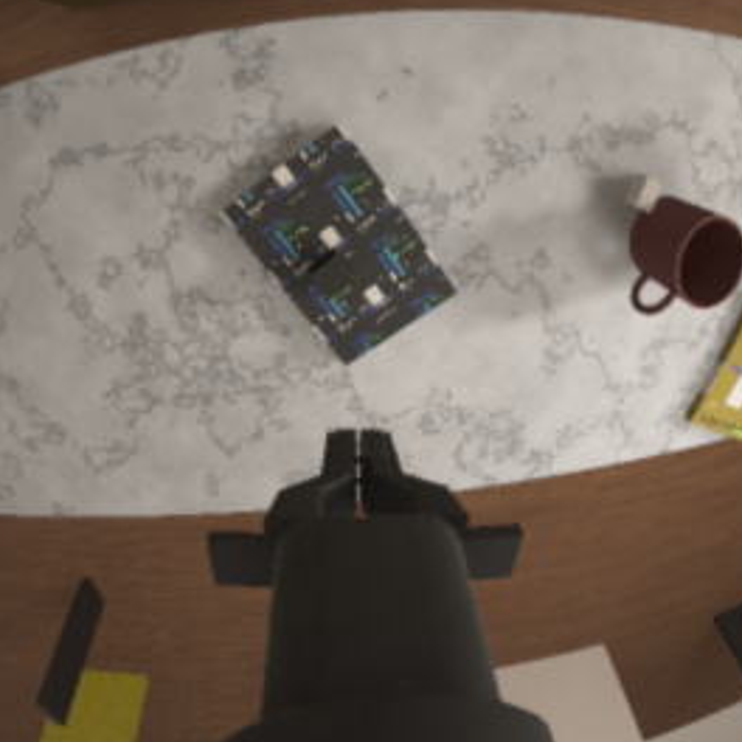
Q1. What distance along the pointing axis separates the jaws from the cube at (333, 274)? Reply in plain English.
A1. Projected onto the approach axis, the distance from the fingertips to the cube at (333, 274) comes to 10.7 inches.

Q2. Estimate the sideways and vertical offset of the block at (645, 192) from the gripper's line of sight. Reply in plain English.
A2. You point straight at the block at (645, 192) after moving 11.4 inches right and 2.8 inches up.

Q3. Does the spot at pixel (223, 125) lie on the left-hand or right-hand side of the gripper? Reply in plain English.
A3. With respect to the fingers, the spot at pixel (223, 125) is located on the left.

